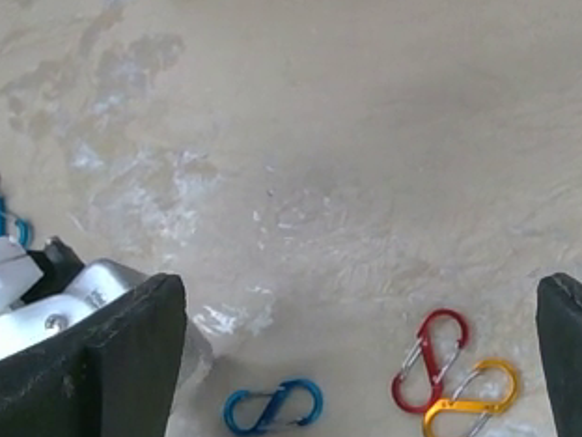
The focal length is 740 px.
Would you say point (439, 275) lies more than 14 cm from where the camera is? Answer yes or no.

yes

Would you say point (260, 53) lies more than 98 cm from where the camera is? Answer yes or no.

no

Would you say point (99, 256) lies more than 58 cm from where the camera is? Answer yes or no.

no

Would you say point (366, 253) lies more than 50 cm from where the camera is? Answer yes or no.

no

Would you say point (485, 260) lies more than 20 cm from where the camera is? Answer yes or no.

yes

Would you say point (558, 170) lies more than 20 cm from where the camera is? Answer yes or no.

yes

